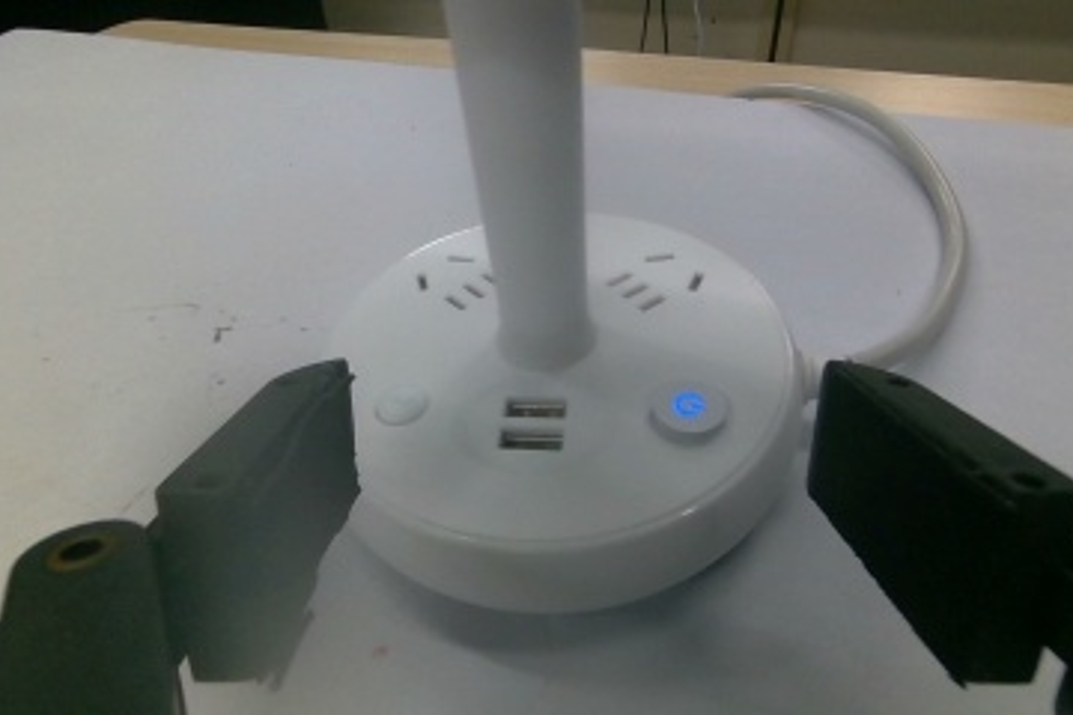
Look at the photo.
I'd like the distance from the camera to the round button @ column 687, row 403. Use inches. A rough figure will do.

About 5 in.

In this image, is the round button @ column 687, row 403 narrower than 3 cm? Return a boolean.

True

